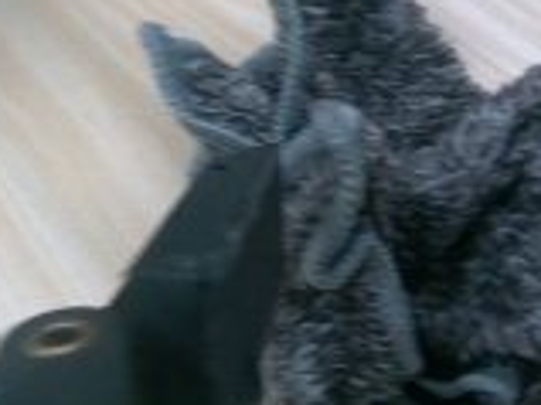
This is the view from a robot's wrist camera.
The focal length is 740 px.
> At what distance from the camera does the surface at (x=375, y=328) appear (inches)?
About 5.9 in from the camera.
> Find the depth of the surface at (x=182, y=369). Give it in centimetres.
It's about 7.5 cm away.
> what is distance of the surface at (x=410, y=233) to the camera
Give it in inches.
The depth is 6.1 in.
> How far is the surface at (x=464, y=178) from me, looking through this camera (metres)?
Estimated at 0.150 m.
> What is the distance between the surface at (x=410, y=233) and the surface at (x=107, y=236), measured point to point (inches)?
The distance is about 3.8 in.
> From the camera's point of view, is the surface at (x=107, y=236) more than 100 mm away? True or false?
True.
